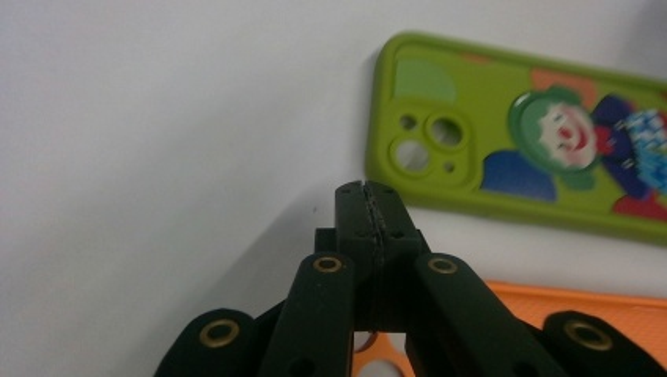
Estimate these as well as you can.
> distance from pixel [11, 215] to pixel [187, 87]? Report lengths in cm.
7
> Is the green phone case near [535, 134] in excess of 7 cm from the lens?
Yep
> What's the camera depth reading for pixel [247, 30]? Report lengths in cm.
15
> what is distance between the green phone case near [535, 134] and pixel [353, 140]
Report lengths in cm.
7
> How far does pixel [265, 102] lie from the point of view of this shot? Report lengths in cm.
14
